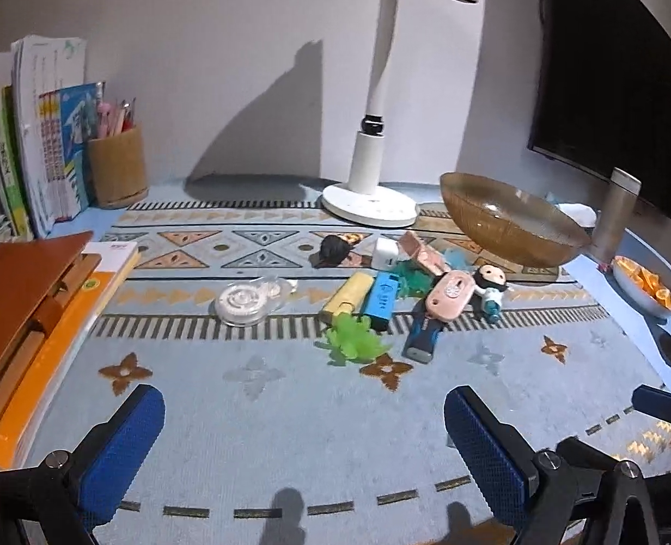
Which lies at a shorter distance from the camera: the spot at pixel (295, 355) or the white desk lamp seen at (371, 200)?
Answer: the spot at pixel (295, 355)
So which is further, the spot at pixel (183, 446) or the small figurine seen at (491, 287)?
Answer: the small figurine seen at (491, 287)
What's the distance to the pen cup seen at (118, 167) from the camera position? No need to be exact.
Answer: roughly 41 centimeters
